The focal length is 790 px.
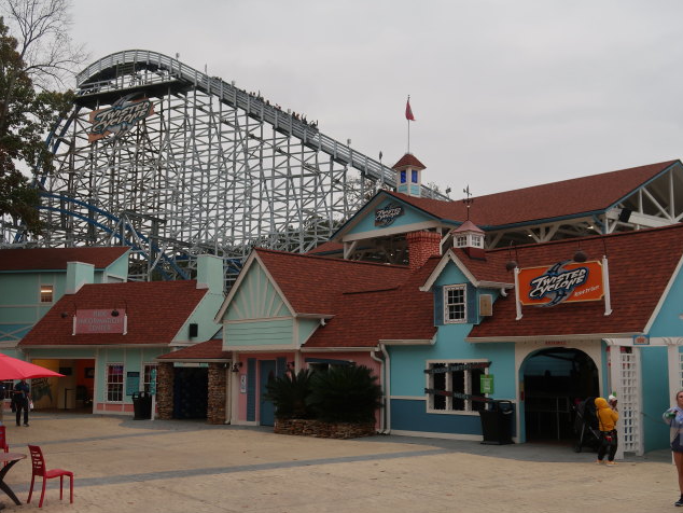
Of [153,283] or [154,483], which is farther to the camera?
[153,283]

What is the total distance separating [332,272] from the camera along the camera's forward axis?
2384 cm

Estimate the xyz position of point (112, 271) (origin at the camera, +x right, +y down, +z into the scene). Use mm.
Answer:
(-10107, 643, 34701)

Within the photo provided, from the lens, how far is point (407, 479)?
11.9m

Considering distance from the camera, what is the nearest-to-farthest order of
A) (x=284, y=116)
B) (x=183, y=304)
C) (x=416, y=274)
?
(x=416, y=274) → (x=183, y=304) → (x=284, y=116)

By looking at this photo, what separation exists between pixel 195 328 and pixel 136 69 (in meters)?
27.9

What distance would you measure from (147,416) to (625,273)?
16598 millimetres

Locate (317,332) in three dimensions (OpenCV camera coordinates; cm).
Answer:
(-66, 208, 2156)

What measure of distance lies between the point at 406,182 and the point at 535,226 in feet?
25.8

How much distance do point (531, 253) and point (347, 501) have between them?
32.6ft

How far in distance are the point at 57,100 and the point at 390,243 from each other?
14599 millimetres

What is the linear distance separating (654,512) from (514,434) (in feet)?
25.7

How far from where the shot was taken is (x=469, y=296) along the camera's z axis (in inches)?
706

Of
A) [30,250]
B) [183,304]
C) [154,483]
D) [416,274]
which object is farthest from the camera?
[30,250]

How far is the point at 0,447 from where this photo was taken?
485 inches

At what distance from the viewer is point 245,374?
23359 millimetres

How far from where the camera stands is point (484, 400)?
1694cm

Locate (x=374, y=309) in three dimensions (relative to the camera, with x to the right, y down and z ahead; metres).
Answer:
(0.87, 1.42, 20.87)

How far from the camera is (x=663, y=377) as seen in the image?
15675 millimetres

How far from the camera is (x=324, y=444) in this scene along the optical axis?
17.3 m

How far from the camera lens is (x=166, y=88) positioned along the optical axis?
154ft

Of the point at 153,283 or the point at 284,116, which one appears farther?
the point at 284,116

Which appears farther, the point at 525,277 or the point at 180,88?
the point at 180,88
